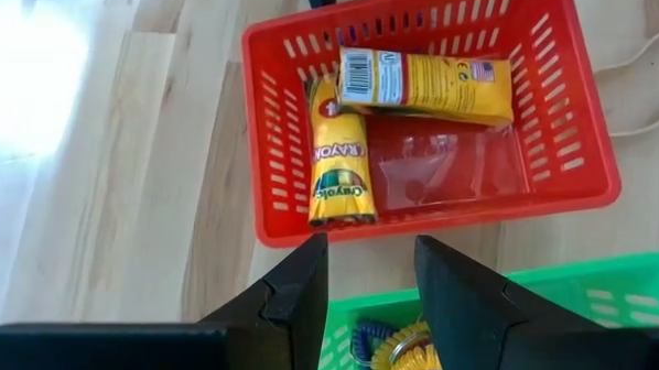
From where this photo was taken, how far away is the green basket @ (539, 281)? A rough figure will do. Write numbers in words.
Answer:
One hundred thirty-seven millimetres
Range to pixel (518, 352)? A rough figure will do. Write numbers in words.
Answer:
Fifty-four millimetres
How far does the camera sit from pixel (471, 87)? A rough figure will do. Write numbers in words.
Answer:
One hundred eighty-six millimetres
Find the distance between the green basket @ (539, 281) and pixel (456, 191). A rough figure will do. Write numbers in words.
Answer:
Seventy-three millimetres
